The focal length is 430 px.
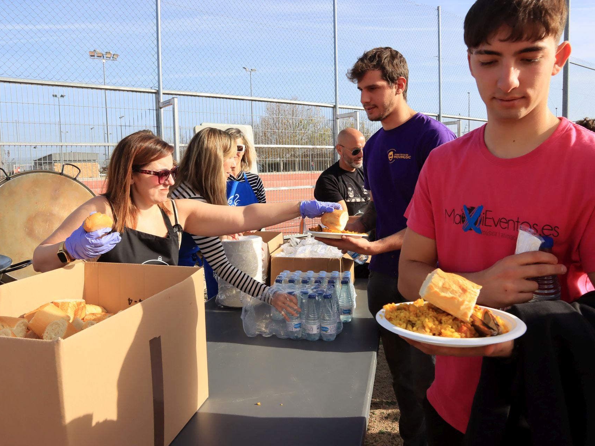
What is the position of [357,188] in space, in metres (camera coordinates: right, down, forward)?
(0.75, -0.43, 5.38)

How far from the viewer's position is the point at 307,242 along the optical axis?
3.39 metres

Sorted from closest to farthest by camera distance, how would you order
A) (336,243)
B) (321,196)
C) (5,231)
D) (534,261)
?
(534,261) → (336,243) → (5,231) → (321,196)

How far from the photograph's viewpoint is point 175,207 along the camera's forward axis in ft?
7.83

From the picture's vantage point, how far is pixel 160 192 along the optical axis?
224cm

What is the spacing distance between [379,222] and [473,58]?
160 centimetres

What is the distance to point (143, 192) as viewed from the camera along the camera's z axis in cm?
224

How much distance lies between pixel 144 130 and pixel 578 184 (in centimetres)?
202

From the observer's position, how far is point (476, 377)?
52.2 inches

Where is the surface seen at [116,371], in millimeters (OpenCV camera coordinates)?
(-432, 356, 1041)

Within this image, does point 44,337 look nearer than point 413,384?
Yes

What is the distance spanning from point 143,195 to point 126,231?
0.75ft

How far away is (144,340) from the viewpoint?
1139mm

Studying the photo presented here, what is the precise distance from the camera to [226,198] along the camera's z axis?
11.4ft

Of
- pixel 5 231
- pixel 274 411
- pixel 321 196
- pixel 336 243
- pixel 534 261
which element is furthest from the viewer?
pixel 321 196

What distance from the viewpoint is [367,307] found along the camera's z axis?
270 centimetres

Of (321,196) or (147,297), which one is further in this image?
(321,196)

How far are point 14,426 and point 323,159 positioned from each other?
7.27m

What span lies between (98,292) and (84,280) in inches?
2.9

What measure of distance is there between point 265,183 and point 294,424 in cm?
576

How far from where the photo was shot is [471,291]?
105 cm

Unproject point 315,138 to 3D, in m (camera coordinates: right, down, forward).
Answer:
(0.32, -1.51, 7.73)
